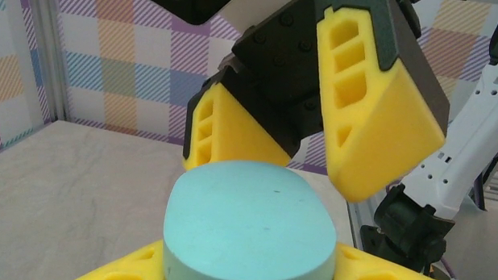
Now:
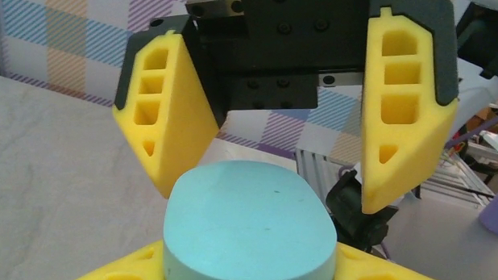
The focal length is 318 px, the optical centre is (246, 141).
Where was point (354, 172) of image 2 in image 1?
[402, 186]
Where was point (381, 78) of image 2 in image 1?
moved
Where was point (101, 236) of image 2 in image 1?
hidden
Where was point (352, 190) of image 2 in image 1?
[401, 204]
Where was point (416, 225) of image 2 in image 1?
[482, 240]
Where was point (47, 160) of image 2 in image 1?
[107, 194]
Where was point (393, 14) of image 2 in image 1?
moved
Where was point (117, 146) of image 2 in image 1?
[167, 176]
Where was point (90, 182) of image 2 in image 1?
[145, 212]
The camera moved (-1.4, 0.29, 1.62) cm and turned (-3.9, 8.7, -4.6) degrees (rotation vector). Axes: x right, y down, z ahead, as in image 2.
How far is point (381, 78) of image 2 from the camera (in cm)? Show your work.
Match in image 1: it moved, so can't triangulate
Depth ≈ 9.7 cm
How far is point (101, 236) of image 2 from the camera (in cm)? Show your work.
Match in image 1: hidden, so can't triangulate
Depth ≈ 42.5 cm
